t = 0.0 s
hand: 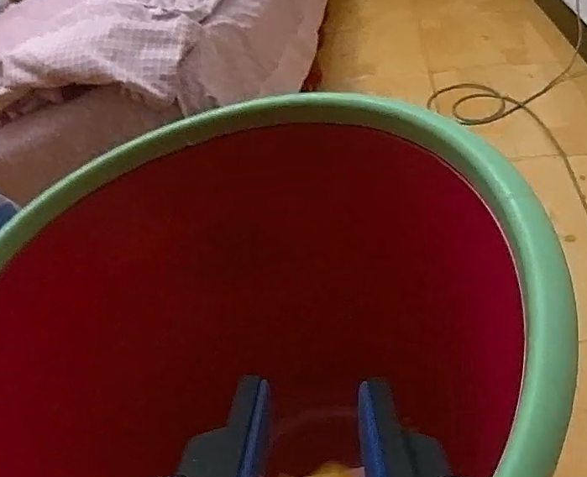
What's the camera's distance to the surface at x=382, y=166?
The depth is 8.5 inches.
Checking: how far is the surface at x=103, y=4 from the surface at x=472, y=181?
It's about 32.7 inches.
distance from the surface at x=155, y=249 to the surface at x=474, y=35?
They're about 66.4 inches apart.
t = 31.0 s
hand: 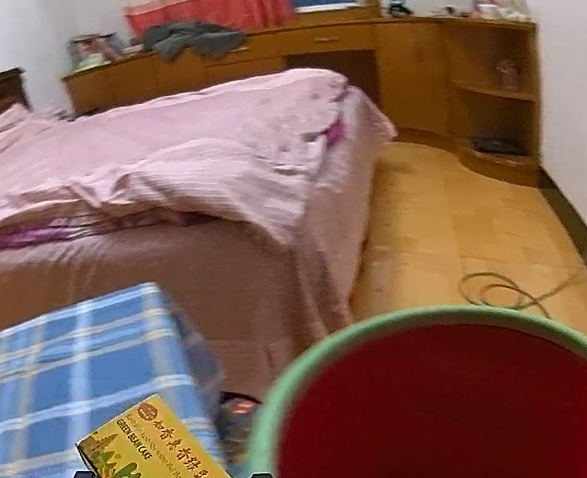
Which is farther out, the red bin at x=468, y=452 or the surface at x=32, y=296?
The surface at x=32, y=296, I'd say.
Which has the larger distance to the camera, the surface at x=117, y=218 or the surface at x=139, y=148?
The more distant is the surface at x=139, y=148.
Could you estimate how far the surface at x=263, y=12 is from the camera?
Roughly 123.2 inches.
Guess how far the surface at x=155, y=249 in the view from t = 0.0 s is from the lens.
Roughly 10.8 inches from the viewpoint.
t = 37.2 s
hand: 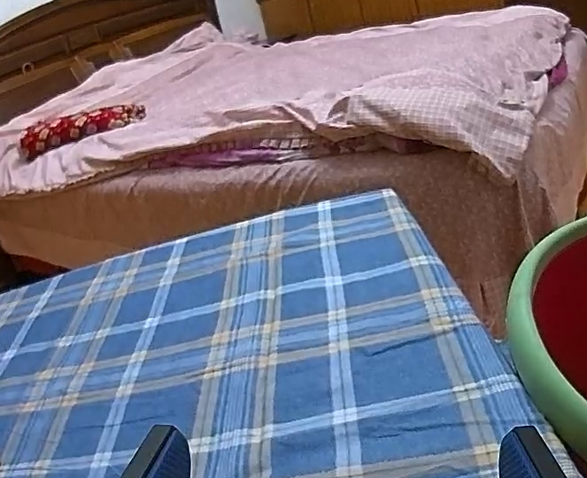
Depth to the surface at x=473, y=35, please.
It's 63.6 inches away.
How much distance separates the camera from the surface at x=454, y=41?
Estimated at 63.0 inches.
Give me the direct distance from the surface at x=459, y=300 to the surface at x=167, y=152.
Estimated: 41.3 inches.
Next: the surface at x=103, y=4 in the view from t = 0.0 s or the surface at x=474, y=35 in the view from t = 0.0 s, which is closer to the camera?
Looks like the surface at x=103, y=4 in the view from t = 0.0 s.
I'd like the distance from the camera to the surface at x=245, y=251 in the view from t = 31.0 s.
I'd estimate 31.9 inches.
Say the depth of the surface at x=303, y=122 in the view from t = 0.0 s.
Maybe 9.0 inches.
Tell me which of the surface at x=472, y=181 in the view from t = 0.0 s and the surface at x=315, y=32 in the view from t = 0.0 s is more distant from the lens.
The surface at x=315, y=32 in the view from t = 0.0 s is the more distant one.
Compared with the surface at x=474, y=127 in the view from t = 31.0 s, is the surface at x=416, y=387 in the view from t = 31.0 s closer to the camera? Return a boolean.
true
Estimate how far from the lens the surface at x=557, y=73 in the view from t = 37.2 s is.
I'd estimate 50.3 inches.
